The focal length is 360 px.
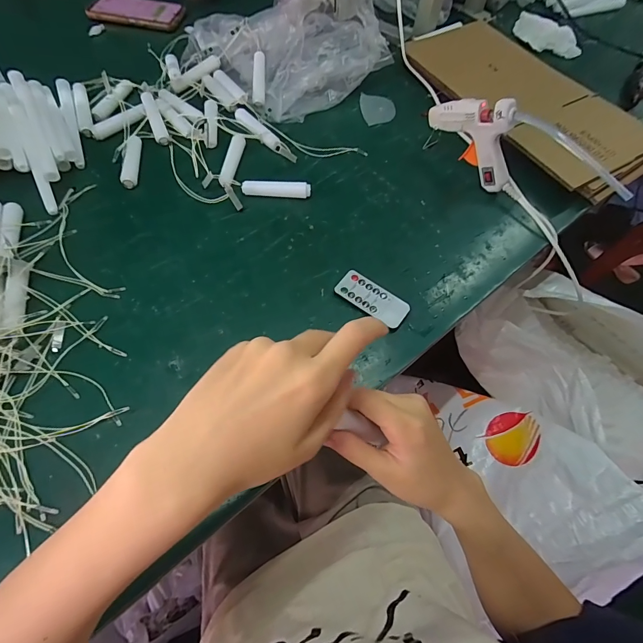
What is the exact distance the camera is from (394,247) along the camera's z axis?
0.460 m

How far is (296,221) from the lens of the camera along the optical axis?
0.472 m

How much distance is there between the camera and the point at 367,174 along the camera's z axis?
0.521 meters

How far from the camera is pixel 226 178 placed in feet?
1.605

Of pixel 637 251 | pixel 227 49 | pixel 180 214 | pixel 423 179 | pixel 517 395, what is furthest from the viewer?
pixel 637 251

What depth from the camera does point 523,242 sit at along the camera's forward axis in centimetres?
47.4

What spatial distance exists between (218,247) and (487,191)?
379mm

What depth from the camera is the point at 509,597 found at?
29.8cm

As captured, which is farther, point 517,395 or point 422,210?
point 517,395

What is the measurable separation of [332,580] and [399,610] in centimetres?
10.2

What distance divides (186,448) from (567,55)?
3.163ft

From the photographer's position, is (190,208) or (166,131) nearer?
(190,208)

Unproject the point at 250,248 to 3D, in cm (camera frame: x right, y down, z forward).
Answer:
(-8.8, -9.1, 45.1)

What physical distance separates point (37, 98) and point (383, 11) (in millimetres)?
626

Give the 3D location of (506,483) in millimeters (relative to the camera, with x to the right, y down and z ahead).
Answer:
(285, 249, 557)

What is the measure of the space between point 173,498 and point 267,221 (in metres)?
0.367

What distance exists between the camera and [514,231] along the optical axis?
0.483 m

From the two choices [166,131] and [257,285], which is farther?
[166,131]

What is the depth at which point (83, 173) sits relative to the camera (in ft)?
1.654

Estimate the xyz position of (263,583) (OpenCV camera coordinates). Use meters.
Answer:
(-0.079, 0.358, 0.496)

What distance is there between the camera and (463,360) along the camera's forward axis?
73.8cm

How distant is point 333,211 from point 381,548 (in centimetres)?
45.2

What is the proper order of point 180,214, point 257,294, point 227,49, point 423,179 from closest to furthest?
point 257,294 → point 180,214 → point 423,179 → point 227,49
